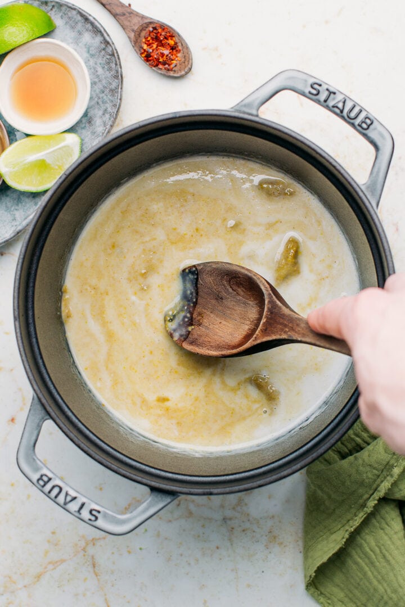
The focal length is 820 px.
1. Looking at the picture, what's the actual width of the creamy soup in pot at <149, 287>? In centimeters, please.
About 21.1 centimeters.
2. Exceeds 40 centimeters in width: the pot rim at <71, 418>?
No
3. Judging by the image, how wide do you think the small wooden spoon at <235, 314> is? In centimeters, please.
I'd say 6.0 centimeters.
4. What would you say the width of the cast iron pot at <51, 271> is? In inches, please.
I'd put it at 9.6 inches.
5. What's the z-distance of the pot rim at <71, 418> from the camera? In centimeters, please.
55.4 centimeters.
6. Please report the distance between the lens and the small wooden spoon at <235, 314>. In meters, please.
Close to 0.566 meters.
